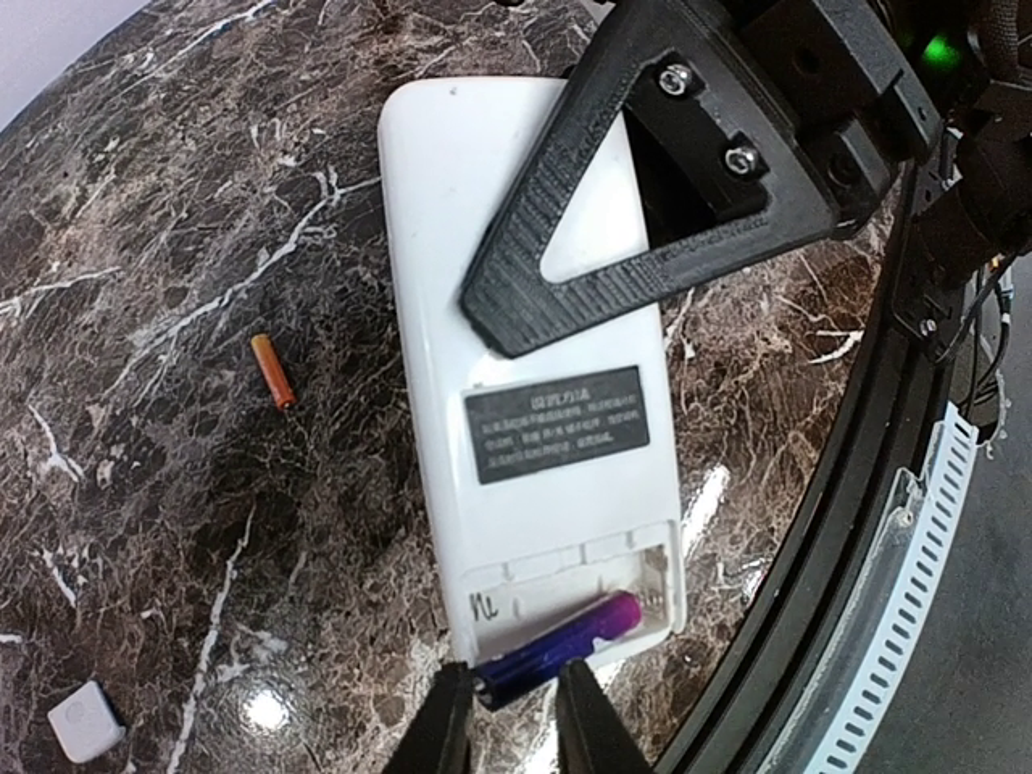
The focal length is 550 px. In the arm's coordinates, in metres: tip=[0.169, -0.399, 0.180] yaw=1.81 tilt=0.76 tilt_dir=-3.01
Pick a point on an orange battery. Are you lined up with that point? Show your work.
Orange battery: pixel (270, 366)
Spot straight below the gripper: (478, 618)
Gap right in the picture ≈ -0.109 m
Gap up in the picture ≈ 0.123 m
Picture right, in the arm's axes = (cos(yaw), sin(yaw)) = (cos(1.81), sin(1.81)) = (-0.237, 0.972)
Picture up, in the arm's axes = (-sin(yaw), cos(yaw)) = (-0.972, -0.237)
Move = gap right · picture right + gap up · picture up = -0.109 · (-0.237, 0.972) + 0.123 · (-0.972, -0.237) = (-0.094, -0.135) m
New position = tip + move = (0.169, -0.399) + (-0.094, -0.135) = (0.075, -0.534) m
Distance to move = √((-0.094)² + (-0.135)²) = 0.165 m
Lined up (within 0.02 m)? 0.165 ≥ 0.02, so no
